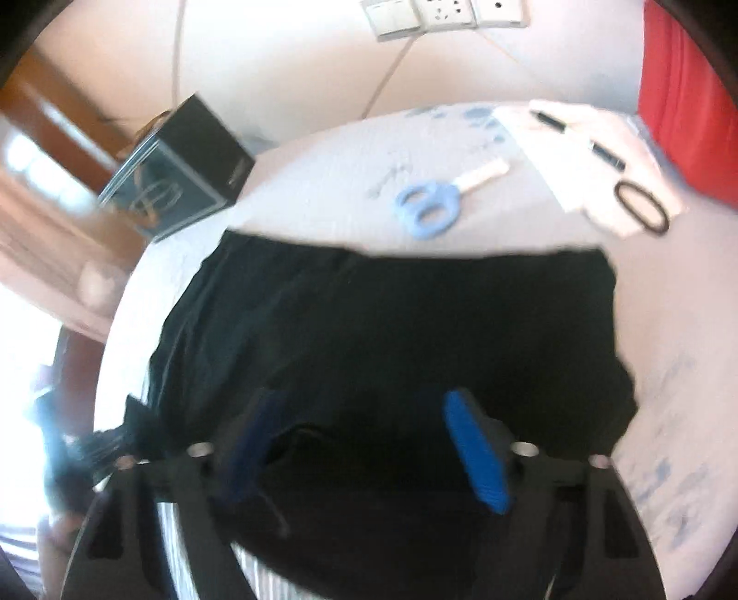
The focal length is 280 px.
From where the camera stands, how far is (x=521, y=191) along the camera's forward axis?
21.5 centimetres

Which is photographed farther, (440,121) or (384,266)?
(440,121)

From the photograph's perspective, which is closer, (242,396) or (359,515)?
(359,515)

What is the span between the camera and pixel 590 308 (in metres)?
0.151

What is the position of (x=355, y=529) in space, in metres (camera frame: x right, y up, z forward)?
(-0.005, -0.150, 0.159)

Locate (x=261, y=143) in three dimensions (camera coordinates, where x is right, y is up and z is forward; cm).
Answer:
(-23.3, 39.8, 54.1)

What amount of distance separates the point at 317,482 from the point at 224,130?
451mm

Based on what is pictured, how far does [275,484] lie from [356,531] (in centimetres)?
7.6

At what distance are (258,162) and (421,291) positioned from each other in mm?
390

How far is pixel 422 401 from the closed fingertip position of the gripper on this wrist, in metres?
0.067

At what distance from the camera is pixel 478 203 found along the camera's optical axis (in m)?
0.228

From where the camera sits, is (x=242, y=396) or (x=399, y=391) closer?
(x=399, y=391)

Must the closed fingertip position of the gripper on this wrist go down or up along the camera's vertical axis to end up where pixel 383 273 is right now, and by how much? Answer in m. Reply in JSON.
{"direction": "up", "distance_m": 0.070}

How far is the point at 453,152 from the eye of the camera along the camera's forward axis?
0.261m

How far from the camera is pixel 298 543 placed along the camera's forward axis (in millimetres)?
164

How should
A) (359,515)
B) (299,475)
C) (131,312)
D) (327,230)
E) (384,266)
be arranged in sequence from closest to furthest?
(359,515) → (299,475) → (384,266) → (327,230) → (131,312)

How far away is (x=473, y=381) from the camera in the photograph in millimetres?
171

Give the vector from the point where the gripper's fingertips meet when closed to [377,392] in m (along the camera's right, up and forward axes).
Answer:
(0.009, -0.017, 0.066)

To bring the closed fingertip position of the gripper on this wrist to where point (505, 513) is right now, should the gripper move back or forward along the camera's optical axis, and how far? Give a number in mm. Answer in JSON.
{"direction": "back", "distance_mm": 76}

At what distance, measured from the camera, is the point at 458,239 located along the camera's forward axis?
223 millimetres

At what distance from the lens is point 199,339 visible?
291 mm

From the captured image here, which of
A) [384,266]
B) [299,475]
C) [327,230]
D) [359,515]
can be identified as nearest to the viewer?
[359,515]

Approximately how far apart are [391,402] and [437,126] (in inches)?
12.55

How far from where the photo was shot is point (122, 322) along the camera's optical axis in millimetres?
437

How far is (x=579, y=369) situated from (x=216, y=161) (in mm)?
474

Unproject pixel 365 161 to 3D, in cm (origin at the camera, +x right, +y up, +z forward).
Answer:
(0.4, 18.5, 30.6)

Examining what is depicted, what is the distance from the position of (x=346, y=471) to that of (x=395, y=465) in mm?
36
